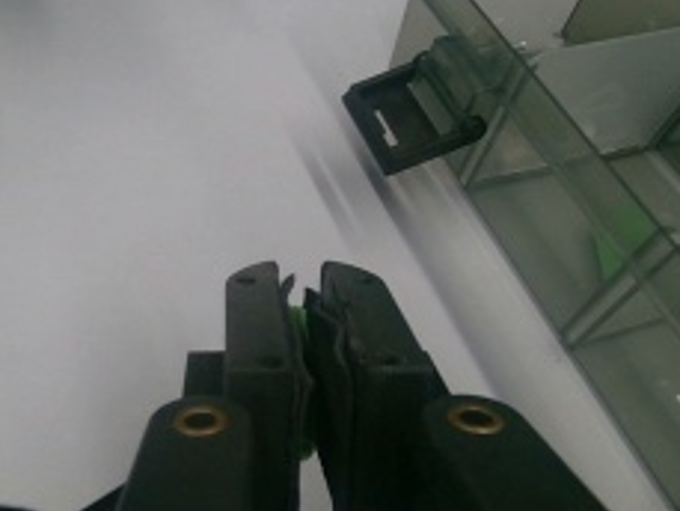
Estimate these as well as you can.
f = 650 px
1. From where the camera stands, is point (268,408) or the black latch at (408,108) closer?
point (268,408)
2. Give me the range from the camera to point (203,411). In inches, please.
2.7
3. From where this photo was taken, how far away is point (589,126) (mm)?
179
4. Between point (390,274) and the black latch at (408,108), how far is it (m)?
0.041
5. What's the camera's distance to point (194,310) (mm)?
142
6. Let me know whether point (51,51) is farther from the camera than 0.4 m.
no
